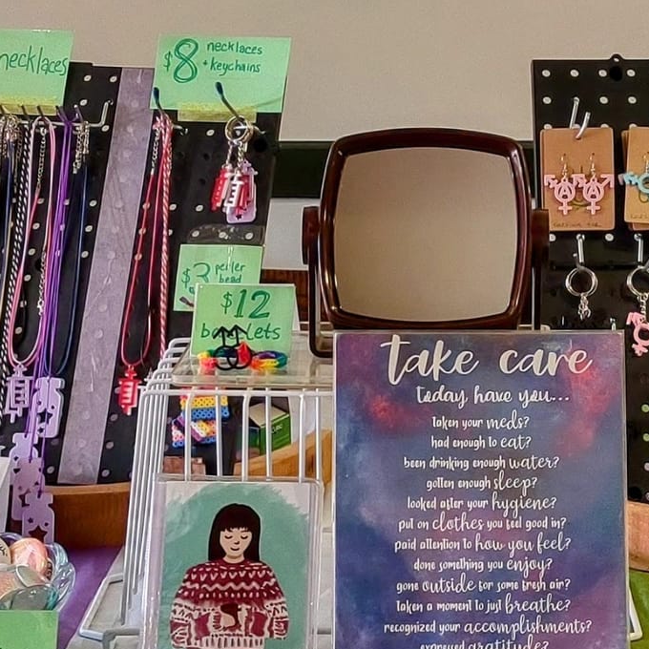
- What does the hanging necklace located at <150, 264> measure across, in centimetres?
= 3
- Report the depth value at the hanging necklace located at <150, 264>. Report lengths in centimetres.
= 197
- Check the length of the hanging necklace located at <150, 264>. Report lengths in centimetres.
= 23
